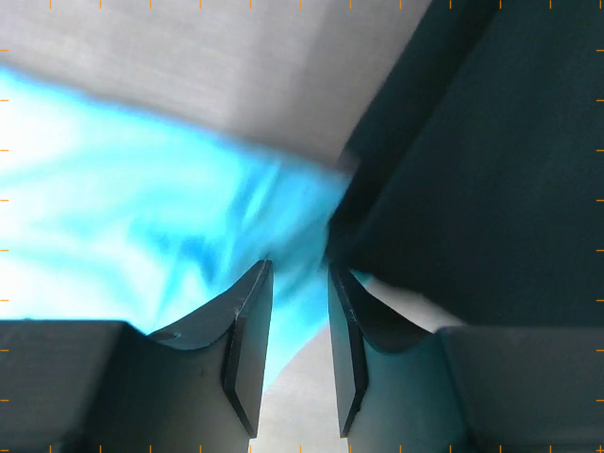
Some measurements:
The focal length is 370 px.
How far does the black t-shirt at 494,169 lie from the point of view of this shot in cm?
14.4
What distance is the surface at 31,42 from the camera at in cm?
12.8
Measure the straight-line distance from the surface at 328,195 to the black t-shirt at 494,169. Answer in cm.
6.5
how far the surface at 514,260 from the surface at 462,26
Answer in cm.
9.6
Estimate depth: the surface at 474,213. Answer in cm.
15.0
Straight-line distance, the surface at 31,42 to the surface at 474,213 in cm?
17.4
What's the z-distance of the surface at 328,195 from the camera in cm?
14.8
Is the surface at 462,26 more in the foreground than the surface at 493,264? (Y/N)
Y
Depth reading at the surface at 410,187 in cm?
14.7
